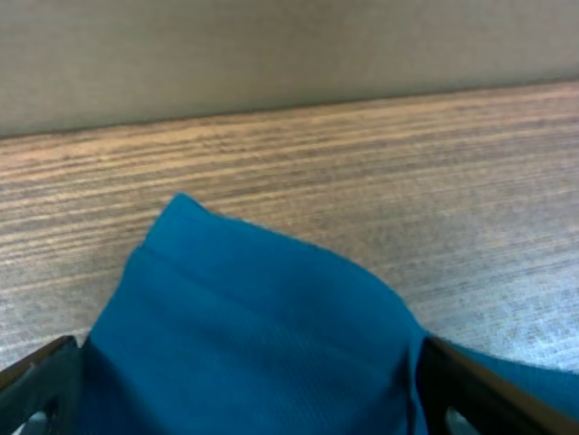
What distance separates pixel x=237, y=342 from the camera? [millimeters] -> 101
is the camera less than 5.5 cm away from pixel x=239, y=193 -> no
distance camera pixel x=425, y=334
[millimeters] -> 118
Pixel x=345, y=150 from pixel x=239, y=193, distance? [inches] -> 1.7
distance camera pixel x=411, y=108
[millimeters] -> 157
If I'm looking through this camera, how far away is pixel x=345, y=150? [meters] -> 0.142
